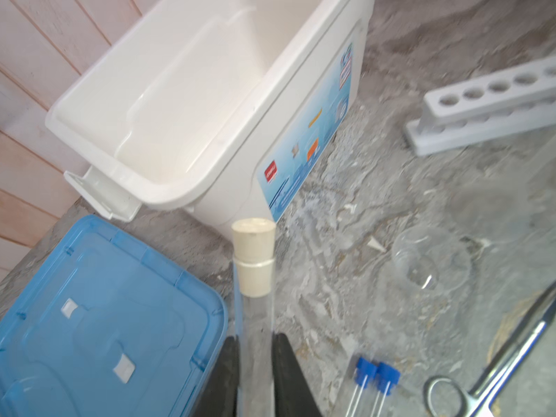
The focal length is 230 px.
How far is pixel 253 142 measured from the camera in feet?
0.558

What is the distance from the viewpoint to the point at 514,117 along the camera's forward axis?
28.2cm

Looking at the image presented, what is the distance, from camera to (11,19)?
28.6 cm

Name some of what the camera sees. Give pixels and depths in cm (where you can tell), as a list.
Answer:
- table (344, 306): 24.2 cm
- six-hole rack (506, 91): 25.7 cm
- blue lid (101, 325): 28.1 cm
- clear dish (429, 259)
- white bin (297, 119): 21.6 cm
- scissors (485, 383): 19.8 cm

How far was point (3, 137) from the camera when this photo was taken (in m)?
0.315

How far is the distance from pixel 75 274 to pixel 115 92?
264 mm

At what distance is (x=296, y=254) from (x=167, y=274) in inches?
6.76

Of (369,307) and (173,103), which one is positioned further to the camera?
(173,103)

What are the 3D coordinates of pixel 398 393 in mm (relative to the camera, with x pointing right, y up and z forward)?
(100, -146, 204)

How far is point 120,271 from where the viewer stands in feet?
1.030

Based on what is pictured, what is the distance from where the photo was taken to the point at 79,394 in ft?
0.811

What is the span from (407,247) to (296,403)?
0.763 feet

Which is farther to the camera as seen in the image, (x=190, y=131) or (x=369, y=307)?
(x=190, y=131)

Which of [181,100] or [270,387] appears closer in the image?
[270,387]

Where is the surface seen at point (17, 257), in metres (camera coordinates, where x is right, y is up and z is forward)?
(-0.475, -0.082, 0.375)

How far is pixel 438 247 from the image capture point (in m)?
0.250

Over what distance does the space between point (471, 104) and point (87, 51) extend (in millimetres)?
536

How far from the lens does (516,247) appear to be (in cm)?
23.7
